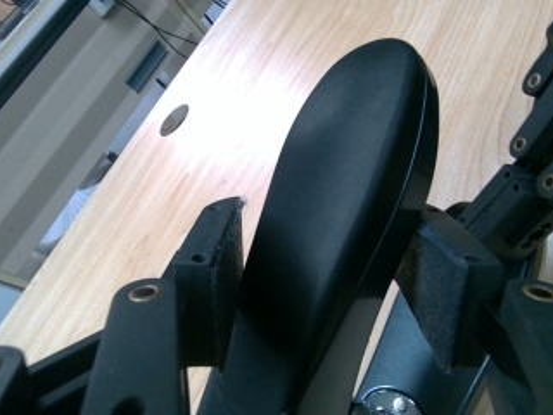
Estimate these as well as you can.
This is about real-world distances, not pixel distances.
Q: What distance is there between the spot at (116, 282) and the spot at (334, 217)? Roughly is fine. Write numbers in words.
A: thirteen inches
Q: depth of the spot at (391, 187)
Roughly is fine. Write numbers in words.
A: three inches
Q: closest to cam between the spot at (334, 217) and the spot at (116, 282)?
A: the spot at (334, 217)
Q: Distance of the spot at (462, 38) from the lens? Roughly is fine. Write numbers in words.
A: ten inches
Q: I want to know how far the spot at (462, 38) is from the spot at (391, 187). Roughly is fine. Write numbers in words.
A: nine inches
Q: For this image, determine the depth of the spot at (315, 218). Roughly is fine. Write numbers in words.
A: three inches
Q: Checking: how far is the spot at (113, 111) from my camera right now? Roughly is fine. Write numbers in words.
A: fifty-six inches
